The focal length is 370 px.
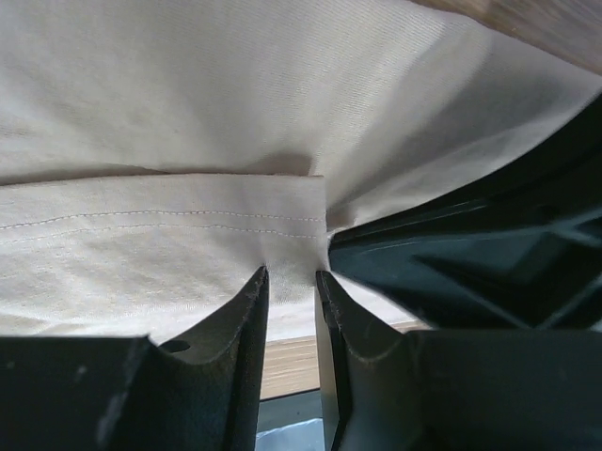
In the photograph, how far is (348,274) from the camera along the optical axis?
151mm

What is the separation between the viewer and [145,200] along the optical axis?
130 mm

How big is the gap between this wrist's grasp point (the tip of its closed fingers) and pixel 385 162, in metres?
0.061

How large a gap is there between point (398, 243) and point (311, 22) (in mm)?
78

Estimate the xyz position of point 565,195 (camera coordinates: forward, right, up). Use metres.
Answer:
(0.106, 0.077, 0.009)

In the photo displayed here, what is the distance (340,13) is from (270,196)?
68 mm

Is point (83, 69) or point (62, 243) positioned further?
point (62, 243)

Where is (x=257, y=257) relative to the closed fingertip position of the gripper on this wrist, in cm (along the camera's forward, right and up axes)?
(1.3, -1.6, 0.5)

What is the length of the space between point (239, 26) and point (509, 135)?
135 millimetres

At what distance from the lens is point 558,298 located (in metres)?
0.119

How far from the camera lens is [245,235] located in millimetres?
153

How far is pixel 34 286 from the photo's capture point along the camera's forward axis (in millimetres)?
134

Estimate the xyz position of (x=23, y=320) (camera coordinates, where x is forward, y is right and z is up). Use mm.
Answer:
(157, -120, -40)

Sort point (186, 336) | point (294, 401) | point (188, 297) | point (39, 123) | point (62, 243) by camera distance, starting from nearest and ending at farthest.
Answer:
point (186, 336), point (39, 123), point (62, 243), point (188, 297), point (294, 401)

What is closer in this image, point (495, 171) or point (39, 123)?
point (39, 123)

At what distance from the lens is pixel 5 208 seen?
11.5cm

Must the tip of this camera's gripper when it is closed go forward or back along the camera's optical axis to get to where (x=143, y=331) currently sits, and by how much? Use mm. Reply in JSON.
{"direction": "forward", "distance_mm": 45}

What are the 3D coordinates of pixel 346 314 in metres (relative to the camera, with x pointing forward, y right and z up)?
(0.094, 0.011, -0.022)

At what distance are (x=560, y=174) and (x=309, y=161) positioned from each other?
0.084 m

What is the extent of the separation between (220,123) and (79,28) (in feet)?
0.146

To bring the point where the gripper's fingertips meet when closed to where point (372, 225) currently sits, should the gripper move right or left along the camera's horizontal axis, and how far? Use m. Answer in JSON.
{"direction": "right", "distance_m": 0.030}

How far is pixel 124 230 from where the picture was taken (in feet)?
0.440

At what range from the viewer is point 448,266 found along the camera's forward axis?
0.135m

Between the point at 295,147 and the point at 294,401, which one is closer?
the point at 295,147

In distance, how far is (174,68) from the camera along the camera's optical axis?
0.336 ft

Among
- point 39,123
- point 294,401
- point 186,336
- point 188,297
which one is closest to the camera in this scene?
point 186,336

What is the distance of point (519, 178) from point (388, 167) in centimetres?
5.3
